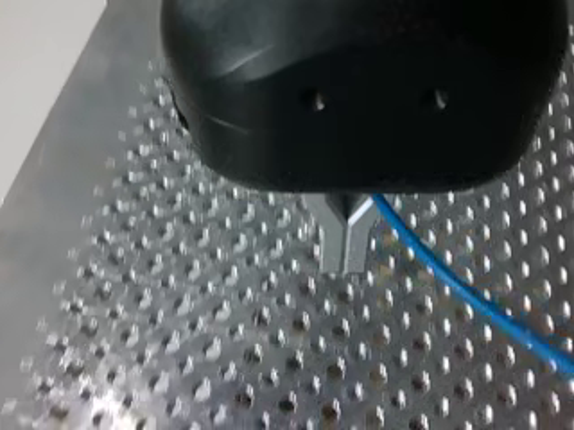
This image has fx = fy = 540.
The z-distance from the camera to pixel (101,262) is 11.2 inches.
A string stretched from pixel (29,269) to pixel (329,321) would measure 6.1 inches.
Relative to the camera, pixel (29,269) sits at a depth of 11.2 inches.
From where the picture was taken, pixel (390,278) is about 11.1 inches away.
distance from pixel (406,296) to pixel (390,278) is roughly 0.5 inches
